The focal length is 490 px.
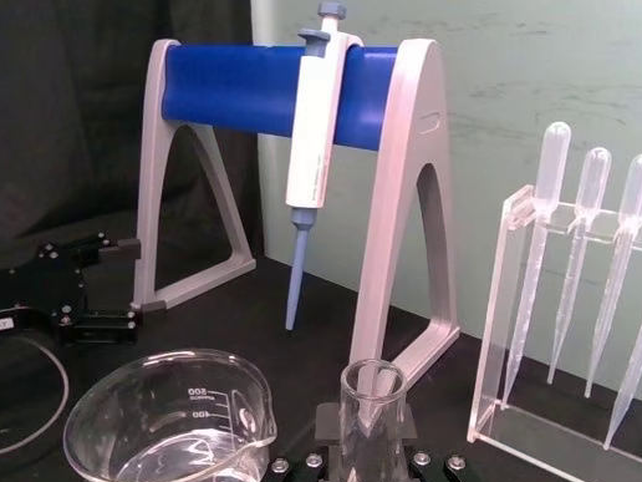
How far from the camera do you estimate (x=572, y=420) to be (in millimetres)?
377

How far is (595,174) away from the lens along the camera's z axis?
0.879 ft

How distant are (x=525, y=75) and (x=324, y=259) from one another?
528 mm

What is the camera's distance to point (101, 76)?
0.75 m

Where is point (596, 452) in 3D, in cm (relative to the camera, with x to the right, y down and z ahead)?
(19.8, 15.2, 34.2)

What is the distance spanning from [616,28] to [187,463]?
25.33 inches

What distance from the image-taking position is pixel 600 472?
0.33 metres

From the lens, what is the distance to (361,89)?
1.131 feet

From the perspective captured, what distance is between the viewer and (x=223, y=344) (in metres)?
0.49

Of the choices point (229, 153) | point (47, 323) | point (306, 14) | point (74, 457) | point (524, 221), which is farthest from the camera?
point (229, 153)

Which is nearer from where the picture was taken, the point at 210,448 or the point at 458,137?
the point at 210,448

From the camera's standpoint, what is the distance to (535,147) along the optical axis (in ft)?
2.23

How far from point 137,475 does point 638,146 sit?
25.38 inches

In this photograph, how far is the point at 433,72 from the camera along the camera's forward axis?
32.4cm

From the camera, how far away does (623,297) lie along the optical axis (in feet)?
2.19

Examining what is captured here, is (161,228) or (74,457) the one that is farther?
(161,228)

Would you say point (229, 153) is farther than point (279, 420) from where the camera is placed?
Yes

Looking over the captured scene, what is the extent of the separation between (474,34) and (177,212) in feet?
1.90

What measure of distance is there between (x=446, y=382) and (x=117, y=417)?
281 mm

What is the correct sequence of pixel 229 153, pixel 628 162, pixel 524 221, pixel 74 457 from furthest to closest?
pixel 229 153
pixel 628 162
pixel 524 221
pixel 74 457

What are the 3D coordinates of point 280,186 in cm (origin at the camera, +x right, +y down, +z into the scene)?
(-8.4, -11.4, 103.4)

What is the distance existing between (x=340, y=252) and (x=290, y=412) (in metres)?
0.61

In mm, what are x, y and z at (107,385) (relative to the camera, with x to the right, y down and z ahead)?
(-110, 75, 250)
